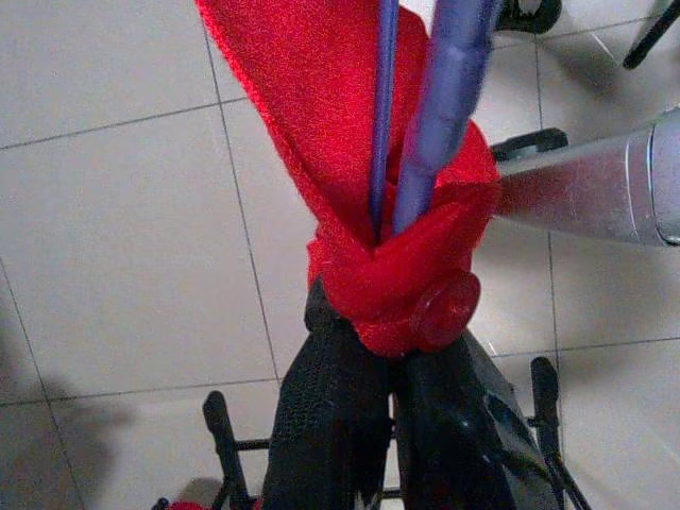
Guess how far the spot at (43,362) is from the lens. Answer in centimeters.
91.2 centimeters

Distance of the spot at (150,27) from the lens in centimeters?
74.6 centimeters

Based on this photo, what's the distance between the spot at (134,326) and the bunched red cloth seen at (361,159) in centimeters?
92.3 centimeters

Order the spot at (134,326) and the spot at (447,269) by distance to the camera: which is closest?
the spot at (447,269)

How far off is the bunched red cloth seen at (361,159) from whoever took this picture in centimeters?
7.1 centimeters

